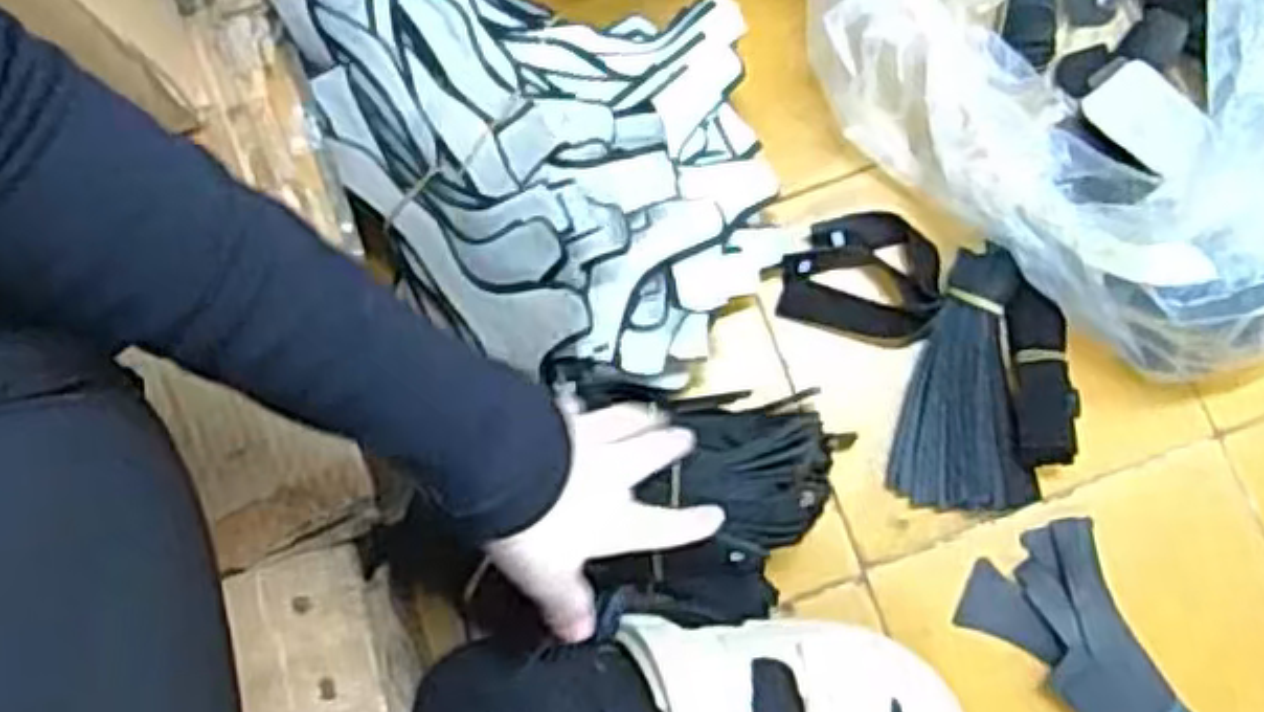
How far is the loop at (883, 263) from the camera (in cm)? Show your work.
Opposite edges: (779, 277), (941, 277)
Physical size ~ 8.7 cm
Size in pixels = 941 - 779 = 162 px
Focal length ~ 1280 px
Distance = focal length * physical size / size in pixels = 1280 * 8.7 / 162 = 68.7 cm
